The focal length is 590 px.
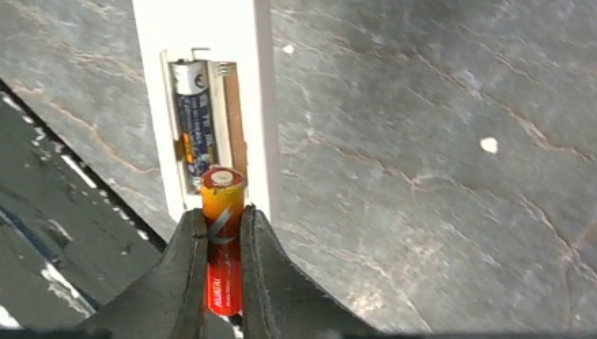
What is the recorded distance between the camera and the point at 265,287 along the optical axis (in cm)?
9.2

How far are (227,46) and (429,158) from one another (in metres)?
0.14

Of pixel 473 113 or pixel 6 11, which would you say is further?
pixel 6 11

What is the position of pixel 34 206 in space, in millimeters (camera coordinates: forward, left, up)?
(335, 157, -22)

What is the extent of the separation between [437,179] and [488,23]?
6.9 centimetres

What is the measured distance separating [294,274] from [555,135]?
0.19 meters

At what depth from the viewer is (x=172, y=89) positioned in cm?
17.0

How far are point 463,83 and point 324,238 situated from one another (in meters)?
0.10

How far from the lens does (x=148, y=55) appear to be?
0.17 meters

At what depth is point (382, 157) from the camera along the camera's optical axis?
27.4 cm

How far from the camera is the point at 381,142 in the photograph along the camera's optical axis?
27.3 cm

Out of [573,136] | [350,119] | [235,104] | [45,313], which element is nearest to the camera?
[235,104]

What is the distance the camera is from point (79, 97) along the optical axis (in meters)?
0.31

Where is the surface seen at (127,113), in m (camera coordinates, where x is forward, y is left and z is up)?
(0.306, 0.092, 0.030)

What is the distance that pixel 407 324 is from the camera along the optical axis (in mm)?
289

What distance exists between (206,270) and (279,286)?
1.5 cm

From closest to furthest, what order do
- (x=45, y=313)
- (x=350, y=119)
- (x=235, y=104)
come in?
(x=235, y=104)
(x=350, y=119)
(x=45, y=313)

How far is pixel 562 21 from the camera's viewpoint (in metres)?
0.24

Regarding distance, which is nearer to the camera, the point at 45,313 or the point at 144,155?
the point at 144,155

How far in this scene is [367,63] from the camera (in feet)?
0.87

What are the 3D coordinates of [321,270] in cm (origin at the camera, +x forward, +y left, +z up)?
(29.5, -1.1, -5.0)

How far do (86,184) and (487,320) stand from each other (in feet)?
0.72

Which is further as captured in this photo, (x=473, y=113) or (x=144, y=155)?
(x=144, y=155)
